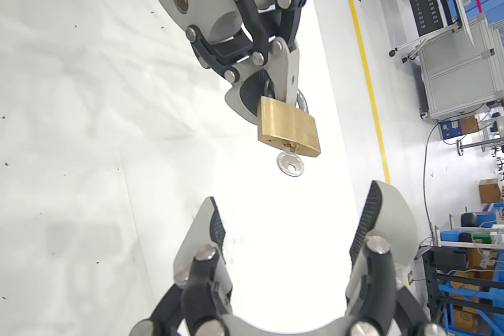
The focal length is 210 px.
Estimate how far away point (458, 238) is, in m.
2.662
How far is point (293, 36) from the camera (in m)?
0.121
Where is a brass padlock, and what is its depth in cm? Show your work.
Position in the image: (284, 127)
Opposite edges: (282, 150), (296, 107)
Size in the image = √((296 − 282)² + (150 − 107)²) = 45 px
True size ≈ 3.1 cm
Depth = focal length × true size ÷ size in the image = 210 × 3.1 ÷ 45 = 14.5 cm
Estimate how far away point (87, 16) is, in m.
0.225
